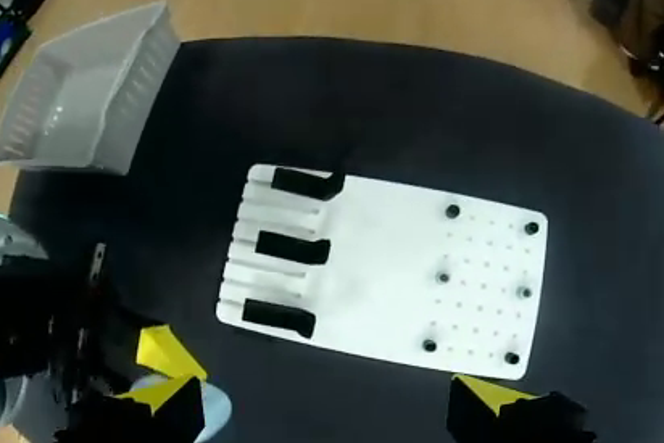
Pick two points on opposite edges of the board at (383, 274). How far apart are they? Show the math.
Actual span: about 15.9 cm
Edge pixels: (368, 356), (400, 184)
Span in pixels = sqrt((400 - 368)^2 + (356 - 184)^2) = 175 px
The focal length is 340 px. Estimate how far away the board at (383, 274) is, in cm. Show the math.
Distance from the camera = focal length * actual span / span in pixels = 340 * 15.9 / 175 = 30.9 cm
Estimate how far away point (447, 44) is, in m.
1.123
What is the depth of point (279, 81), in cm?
34.3
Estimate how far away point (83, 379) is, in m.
0.168
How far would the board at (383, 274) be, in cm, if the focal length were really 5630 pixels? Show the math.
Distance from the camera = focal length * actual span / span in pixels = 5630 * 15.9 / 175 = 511.5 cm
